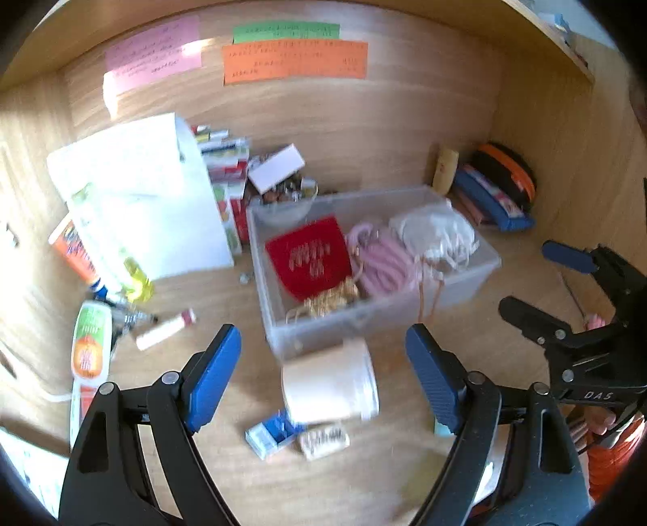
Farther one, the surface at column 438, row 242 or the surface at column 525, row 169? The surface at column 525, row 169.
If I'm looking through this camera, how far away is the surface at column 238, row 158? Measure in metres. 0.242m.
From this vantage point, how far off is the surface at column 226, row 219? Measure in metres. 0.288m.
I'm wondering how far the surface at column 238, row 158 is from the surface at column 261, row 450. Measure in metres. 0.286m.
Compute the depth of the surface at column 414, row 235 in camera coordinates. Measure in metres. 0.256m.
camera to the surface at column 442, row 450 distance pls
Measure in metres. 0.161m.
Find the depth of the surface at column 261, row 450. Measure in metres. 0.160m.
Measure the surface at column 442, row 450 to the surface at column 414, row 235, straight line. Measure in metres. 0.223m.
